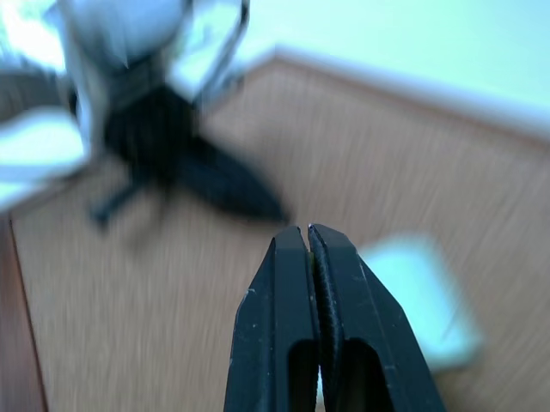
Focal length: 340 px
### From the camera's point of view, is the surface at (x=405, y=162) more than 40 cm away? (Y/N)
N

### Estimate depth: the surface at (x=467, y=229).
15.7 cm

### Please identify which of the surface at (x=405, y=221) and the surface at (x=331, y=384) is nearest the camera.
The surface at (x=331, y=384)

